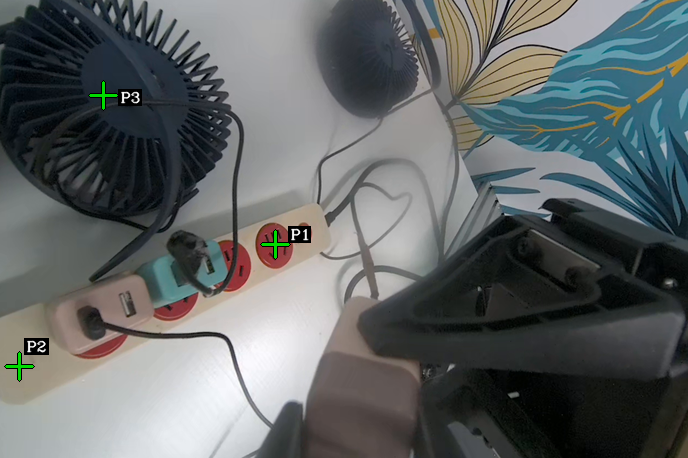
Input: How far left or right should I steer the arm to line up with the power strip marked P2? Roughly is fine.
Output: Left by 0.18 m.
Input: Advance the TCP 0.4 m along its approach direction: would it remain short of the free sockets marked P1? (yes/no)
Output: No.
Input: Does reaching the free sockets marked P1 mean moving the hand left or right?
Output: Left.
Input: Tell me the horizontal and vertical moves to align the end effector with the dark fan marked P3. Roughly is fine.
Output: Left by 0.15 m; up by 0.04 m.
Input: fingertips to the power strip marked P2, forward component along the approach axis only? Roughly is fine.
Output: About 0.07 m.
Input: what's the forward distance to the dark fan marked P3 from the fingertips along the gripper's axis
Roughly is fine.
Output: About 0.16 m.
